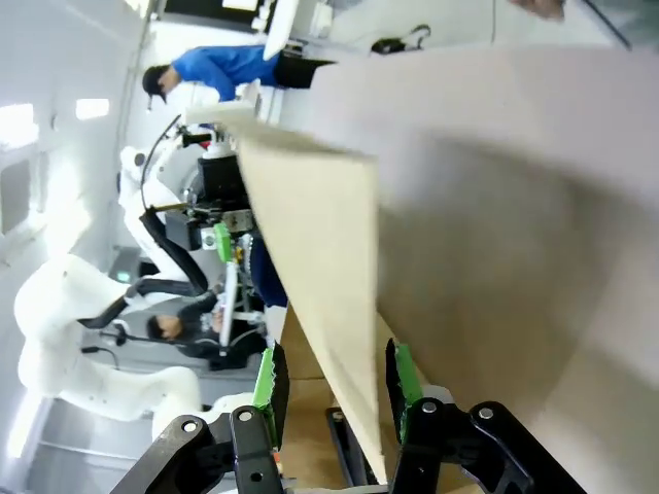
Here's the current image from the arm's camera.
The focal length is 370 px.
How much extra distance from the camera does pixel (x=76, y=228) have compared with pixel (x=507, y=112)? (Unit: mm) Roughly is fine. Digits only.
3328
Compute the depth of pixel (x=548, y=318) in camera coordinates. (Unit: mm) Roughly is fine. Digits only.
192
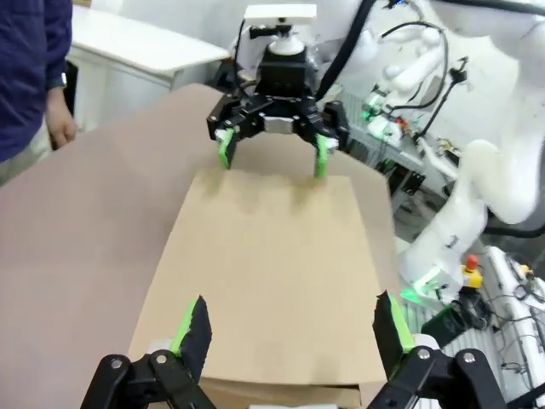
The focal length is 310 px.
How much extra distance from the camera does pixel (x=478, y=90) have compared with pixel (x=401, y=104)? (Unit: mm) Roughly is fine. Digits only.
961
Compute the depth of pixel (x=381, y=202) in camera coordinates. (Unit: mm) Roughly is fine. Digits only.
687
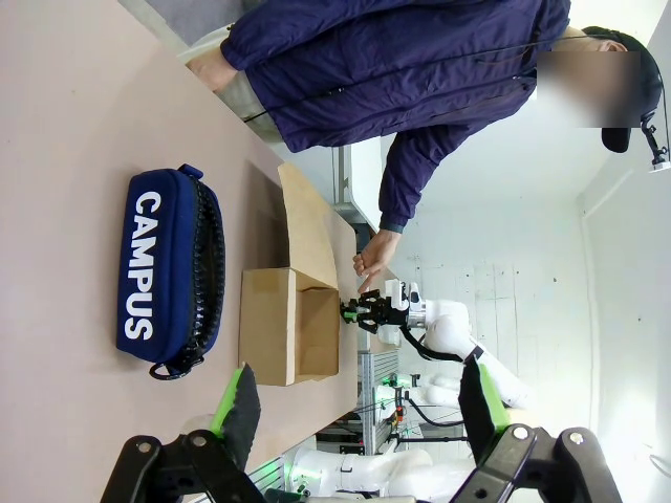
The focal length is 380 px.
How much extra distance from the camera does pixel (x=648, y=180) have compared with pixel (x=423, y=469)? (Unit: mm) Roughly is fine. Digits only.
931
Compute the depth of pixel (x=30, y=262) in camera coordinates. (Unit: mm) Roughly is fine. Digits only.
257
